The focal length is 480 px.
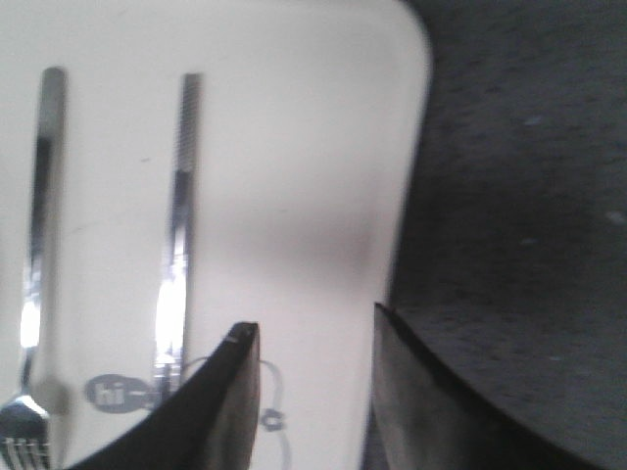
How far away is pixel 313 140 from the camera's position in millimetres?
207

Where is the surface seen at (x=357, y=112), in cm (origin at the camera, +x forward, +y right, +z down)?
(20.5, 2.0, -4.7)

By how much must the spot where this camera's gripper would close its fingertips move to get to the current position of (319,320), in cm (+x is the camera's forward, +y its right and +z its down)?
(9.8, 0.1, 1.1)

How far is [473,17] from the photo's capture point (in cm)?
20.3

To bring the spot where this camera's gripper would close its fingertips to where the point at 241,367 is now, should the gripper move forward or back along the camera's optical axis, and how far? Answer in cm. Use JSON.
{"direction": "back", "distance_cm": 2.7}

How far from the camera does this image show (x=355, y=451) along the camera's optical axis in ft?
0.70

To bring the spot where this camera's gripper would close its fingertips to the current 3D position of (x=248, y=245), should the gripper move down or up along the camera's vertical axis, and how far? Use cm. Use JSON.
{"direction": "up", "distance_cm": 2.2}

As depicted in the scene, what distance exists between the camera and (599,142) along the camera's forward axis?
0.21m

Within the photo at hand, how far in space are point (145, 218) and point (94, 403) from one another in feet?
0.29

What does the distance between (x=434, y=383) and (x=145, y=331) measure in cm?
16.5

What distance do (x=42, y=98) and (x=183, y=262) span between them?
0.298ft

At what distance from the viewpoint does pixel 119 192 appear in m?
0.21

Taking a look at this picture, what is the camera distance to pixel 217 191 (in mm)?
210

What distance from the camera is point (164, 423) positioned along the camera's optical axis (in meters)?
0.07

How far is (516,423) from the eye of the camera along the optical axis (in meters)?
0.07

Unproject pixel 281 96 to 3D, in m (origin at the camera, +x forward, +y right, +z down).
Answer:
(0.205, -0.012, -0.054)

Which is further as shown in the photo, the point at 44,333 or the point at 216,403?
the point at 44,333

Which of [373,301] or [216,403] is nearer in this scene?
[216,403]

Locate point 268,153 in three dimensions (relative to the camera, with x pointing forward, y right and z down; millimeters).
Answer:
(208, -18, -30)

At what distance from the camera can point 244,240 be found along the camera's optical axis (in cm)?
21.2

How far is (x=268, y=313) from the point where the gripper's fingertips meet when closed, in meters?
0.10

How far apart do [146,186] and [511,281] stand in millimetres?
165

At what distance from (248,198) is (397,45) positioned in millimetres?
89

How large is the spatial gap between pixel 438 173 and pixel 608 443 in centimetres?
14.4
